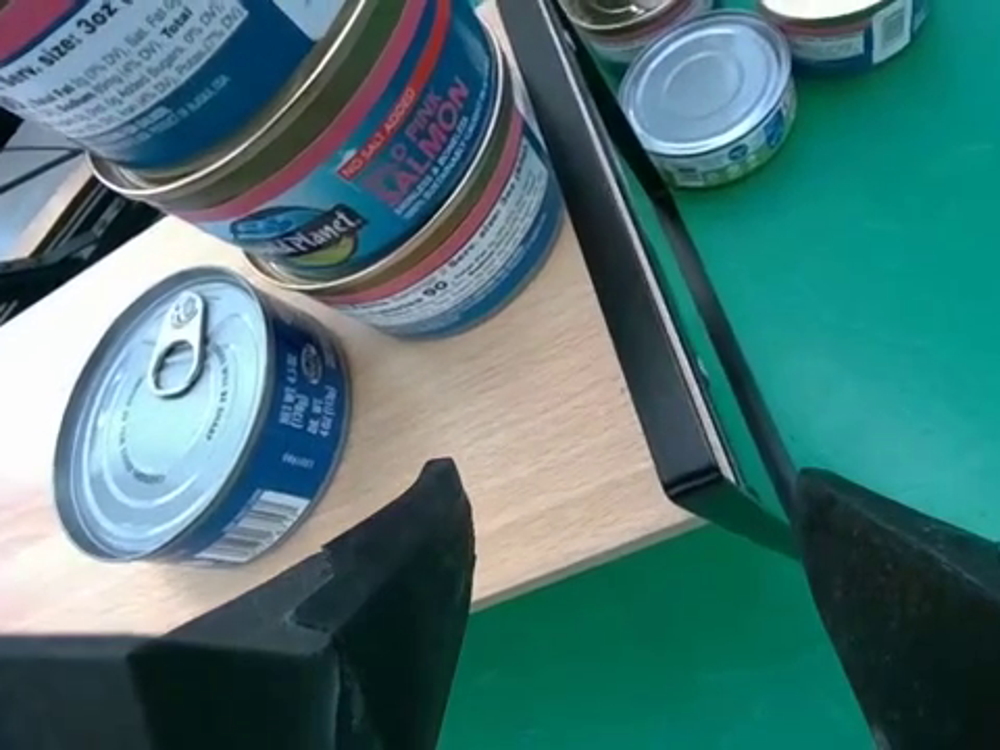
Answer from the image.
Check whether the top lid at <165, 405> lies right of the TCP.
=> no
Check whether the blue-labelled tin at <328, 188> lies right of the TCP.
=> no
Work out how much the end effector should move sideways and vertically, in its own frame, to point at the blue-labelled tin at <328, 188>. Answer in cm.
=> In the end effector's frame, pointing the fingers straight at the blue-labelled tin at <328, 188> calls for a shift of 5.8 cm left and 4.4 cm up.
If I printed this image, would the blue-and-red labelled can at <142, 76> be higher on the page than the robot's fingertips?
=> Yes.
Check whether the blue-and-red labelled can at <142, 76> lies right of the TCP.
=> no
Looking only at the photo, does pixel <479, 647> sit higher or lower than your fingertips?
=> Pixel <479, 647> is lower in the photo.
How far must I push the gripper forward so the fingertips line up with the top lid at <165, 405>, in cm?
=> Looks like 8.1 cm.
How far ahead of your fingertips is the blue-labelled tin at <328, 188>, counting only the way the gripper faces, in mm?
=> Roughly 39 mm ahead of the tips.
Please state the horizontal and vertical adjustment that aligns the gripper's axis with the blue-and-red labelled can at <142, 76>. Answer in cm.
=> It's 7.6 cm left and 6.3 cm up in the gripper's frame.
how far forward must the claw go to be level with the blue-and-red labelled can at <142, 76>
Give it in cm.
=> 1.6 cm along the approach axis.
